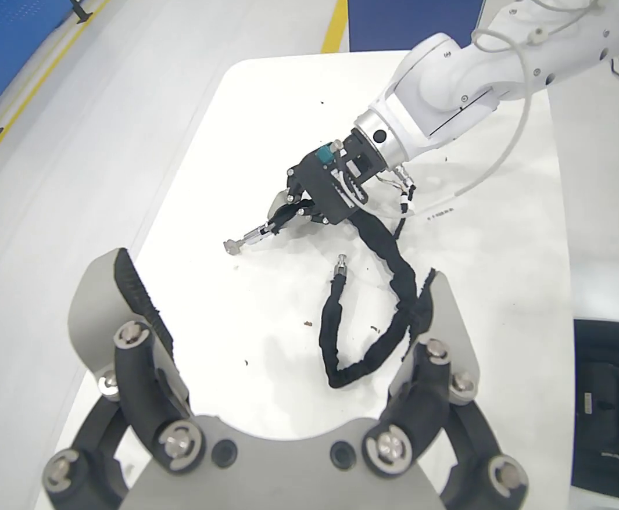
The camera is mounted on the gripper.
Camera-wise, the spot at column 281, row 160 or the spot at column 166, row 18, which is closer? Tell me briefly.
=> Closer: the spot at column 281, row 160
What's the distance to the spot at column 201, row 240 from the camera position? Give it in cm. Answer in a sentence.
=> It's 43.2 centimeters away.
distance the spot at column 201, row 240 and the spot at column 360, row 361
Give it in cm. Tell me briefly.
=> Around 29.4 centimeters, point to point.
